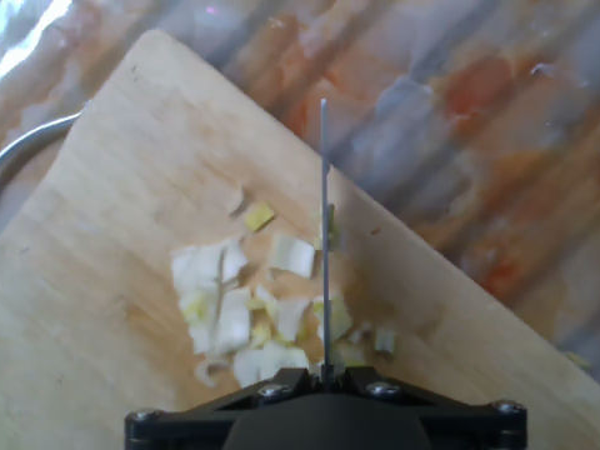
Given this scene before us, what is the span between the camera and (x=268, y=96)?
301 millimetres

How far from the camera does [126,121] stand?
292mm

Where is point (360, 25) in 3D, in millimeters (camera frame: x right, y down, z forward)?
(32, -105, 295)

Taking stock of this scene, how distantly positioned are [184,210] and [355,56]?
120 mm

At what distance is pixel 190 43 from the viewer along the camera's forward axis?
304mm

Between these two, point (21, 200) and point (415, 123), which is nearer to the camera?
point (415, 123)

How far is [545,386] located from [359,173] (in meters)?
0.14

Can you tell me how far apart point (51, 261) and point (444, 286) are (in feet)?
0.66

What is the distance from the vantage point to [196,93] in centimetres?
28.8

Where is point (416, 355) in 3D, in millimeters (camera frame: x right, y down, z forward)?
(59, 67, 285)

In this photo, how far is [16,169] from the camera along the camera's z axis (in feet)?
1.03

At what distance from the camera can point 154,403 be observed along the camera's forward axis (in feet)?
0.98

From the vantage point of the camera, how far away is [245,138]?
0.941 ft

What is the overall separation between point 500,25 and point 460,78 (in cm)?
3.3

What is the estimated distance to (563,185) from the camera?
28.9cm

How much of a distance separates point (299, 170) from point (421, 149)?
0.07m

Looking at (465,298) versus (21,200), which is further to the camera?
(21,200)

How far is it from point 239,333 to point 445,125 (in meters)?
0.15

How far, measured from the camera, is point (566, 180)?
289 mm

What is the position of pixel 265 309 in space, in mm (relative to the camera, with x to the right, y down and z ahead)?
(-17, 43, 290)
